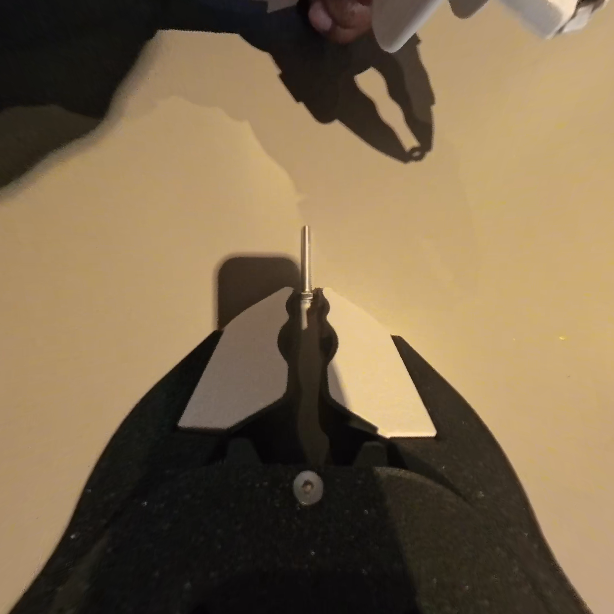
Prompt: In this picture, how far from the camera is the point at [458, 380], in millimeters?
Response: It's about 142 mm away.

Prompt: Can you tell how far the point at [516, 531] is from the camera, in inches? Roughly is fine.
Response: Looks like 2 in.

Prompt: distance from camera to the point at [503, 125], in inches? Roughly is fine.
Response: About 6 in.

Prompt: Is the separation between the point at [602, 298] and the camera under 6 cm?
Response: No

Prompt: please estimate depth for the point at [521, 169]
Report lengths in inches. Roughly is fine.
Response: The depth is 6 in.

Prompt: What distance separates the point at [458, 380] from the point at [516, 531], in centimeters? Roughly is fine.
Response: I get 11 cm.

